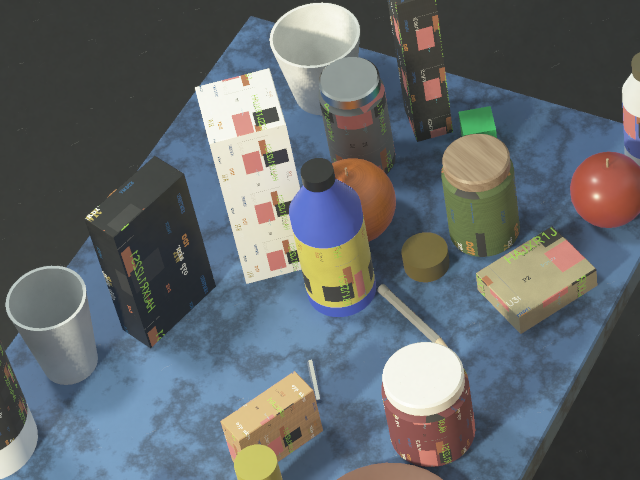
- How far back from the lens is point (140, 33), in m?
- Point (140, 33) sits about 3.18 m away.
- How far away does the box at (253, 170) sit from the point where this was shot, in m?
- That's 1.93 m.
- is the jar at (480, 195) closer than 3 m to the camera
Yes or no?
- yes
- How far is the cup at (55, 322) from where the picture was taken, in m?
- Around 2.01 m.
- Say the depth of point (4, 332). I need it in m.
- Estimated at 2.85 m.
